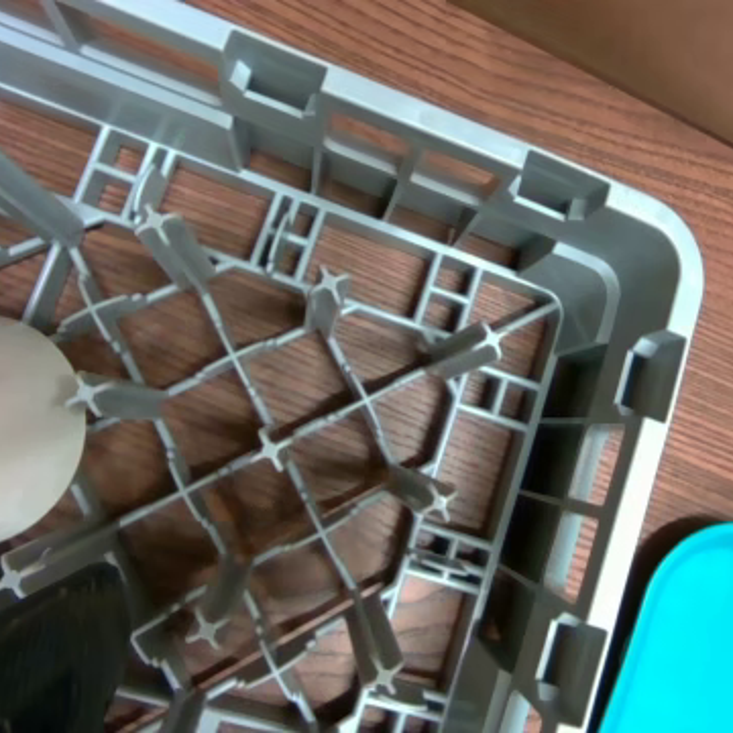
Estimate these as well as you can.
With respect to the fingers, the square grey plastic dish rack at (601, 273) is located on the right.
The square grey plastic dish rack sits 10.1 inches from the camera.
